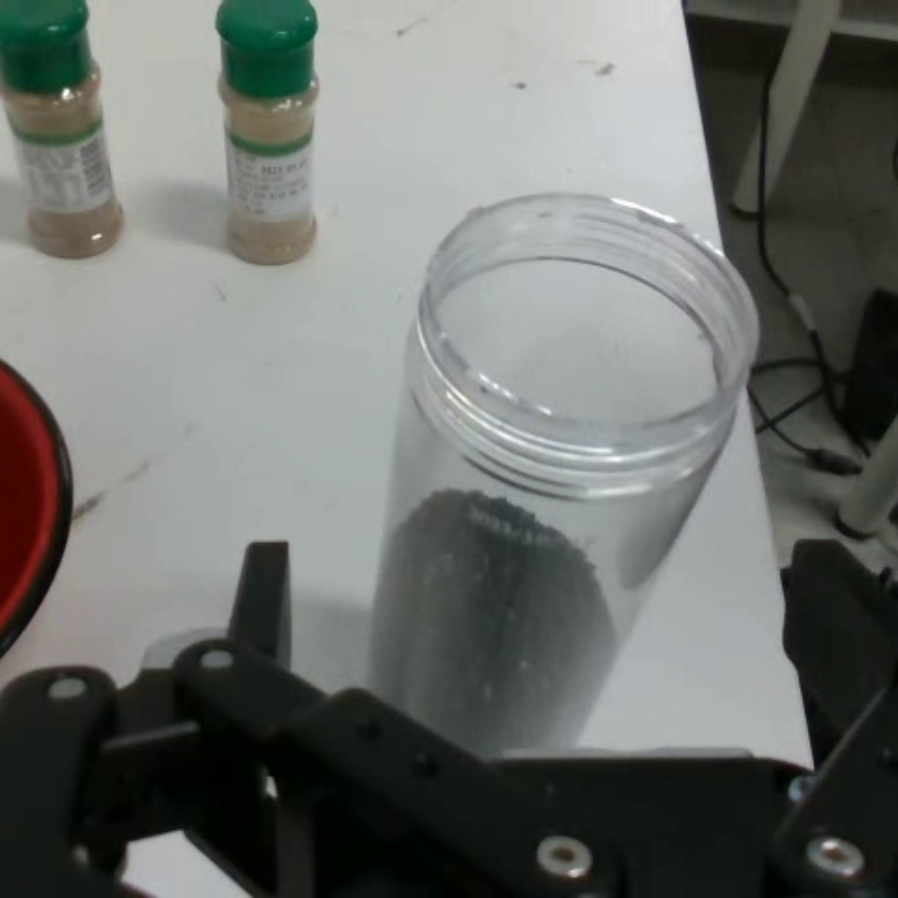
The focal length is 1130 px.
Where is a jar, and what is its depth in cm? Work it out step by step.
Position in the image: (584, 335)
Endpoints: (396, 427), (683, 520)
Apparent span = sqrt((683 - 396)^2 + (520 - 427)^2) = 302 px
Actual span ≈ 5.8 cm
Depth = focal length * actual span / apparent span = 1130 * 5.8 / 302 = 21.7 cm
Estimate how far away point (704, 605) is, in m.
0.376
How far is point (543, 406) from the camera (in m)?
0.205
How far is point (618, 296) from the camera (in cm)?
21.6
